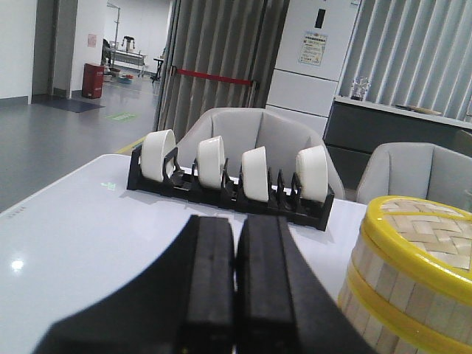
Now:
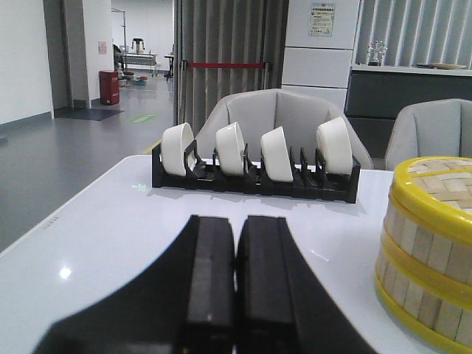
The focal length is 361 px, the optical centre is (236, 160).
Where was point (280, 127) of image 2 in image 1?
[263, 147]
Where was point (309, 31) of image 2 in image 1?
[299, 57]
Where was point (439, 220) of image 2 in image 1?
[405, 259]
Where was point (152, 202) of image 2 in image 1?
[124, 204]
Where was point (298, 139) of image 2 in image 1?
[277, 160]
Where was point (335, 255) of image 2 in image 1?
hidden
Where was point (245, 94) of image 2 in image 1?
[231, 110]
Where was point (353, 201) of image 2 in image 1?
[323, 229]
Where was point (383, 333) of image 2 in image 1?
out of view
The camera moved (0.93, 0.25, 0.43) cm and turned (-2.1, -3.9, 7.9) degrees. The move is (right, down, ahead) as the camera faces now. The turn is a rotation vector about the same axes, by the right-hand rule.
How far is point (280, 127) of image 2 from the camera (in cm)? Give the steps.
Match in image 1: (263, 147)
Lens distortion: small
Without the rotation = (263, 147) rotated by (2.1, 3.9, -7.9) degrees = (285, 128)
Disparity in x = 285 - 280 = 5 px, too small to triangulate
Depth by eye ≈ 73.2 cm
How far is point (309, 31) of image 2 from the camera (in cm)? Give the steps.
Match in image 1: (299, 57)
Lens distortion: small
Without the rotation = (299, 57) rotated by (2.1, 3.9, -7.9) degrees = (309, 31)
Disparity in x = 309 - 309 = 0 px, too small to triangulate
Depth by eye ≈ 321.2 cm
